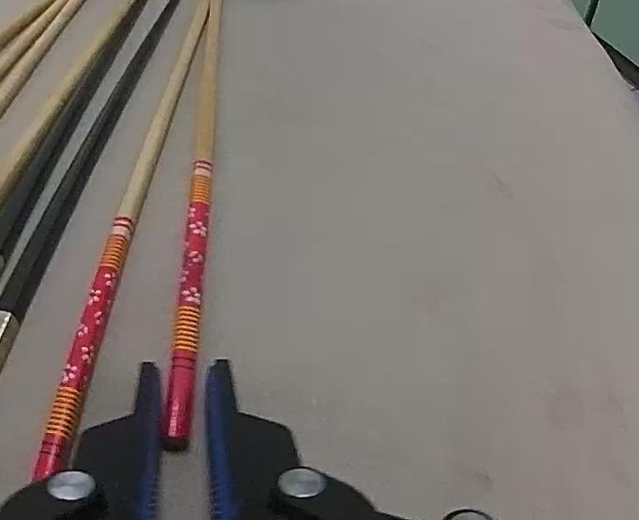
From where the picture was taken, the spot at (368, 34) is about 9.5 inches away.
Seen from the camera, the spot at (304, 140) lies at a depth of 7.3 inches.
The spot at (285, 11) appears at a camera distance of 9.8 inches.
